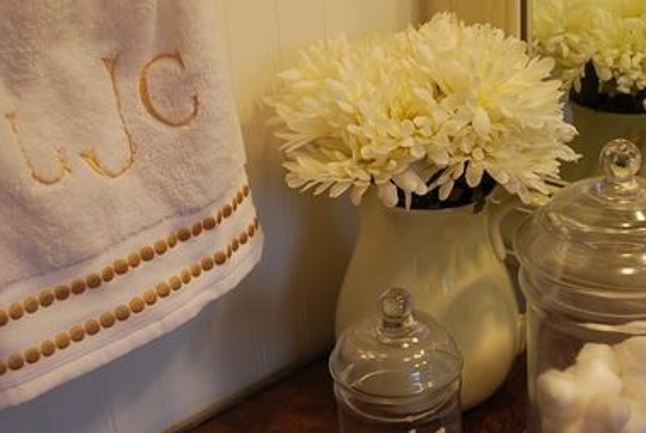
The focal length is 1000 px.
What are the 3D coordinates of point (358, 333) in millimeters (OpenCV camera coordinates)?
(29, 93, 807)

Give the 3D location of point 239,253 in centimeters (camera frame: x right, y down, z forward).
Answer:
(-7, 3, 80)

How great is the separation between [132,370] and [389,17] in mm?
422

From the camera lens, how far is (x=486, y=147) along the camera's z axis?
79 cm

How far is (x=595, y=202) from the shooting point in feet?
2.51

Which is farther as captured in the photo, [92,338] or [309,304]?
[309,304]

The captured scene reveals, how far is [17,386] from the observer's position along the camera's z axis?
694 mm

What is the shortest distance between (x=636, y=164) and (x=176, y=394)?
0.46 meters

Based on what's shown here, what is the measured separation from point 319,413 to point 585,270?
31 cm

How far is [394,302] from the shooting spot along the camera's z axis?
2.52 feet

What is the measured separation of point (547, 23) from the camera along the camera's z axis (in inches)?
37.9

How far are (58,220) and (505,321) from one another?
1.37ft

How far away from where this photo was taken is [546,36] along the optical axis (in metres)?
0.97

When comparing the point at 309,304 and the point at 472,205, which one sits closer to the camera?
the point at 472,205

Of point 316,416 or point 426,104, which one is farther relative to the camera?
point 316,416

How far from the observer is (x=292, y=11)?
2.98 feet

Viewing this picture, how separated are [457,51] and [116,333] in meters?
0.34

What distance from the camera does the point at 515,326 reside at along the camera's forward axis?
0.92 metres

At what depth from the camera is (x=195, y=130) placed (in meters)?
0.74

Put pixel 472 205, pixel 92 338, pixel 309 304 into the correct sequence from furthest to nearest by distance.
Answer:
pixel 309 304, pixel 472 205, pixel 92 338

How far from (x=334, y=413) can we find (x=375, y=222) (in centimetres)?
19

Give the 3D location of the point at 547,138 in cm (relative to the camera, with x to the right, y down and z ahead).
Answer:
(19, -6, 81)

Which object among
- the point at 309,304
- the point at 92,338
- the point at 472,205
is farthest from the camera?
the point at 309,304
